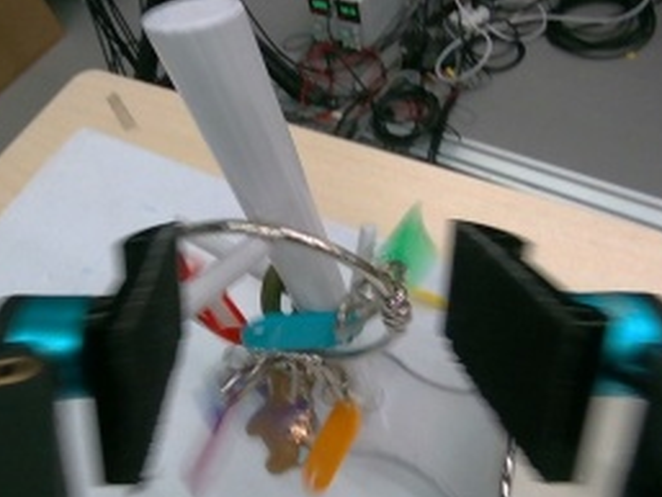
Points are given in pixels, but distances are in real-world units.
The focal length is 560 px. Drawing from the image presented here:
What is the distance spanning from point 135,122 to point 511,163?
2.931 ft

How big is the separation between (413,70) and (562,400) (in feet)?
4.555

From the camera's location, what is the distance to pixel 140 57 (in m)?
1.216

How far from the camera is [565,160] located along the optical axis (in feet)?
3.907

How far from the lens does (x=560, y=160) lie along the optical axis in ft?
3.916

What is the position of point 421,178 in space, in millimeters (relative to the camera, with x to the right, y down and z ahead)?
(65, -51, 423)

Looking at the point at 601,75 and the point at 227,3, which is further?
the point at 601,75

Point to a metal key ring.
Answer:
(292, 238)

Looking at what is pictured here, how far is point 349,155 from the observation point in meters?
0.448

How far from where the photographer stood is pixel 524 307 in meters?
0.084

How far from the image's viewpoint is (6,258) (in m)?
0.429

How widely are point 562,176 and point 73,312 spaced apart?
3.971 feet

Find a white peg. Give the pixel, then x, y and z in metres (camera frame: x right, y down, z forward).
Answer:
(240,130), at (-0.020, -0.026, 0.123)

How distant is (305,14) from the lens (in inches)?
63.47

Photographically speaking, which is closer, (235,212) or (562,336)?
(562,336)

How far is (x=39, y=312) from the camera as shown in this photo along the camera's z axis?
0.074m

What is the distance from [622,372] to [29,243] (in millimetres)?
457

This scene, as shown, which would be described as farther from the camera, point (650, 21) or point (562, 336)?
point (650, 21)

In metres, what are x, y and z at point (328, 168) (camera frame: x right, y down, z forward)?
(-0.003, -0.063, 0.444)
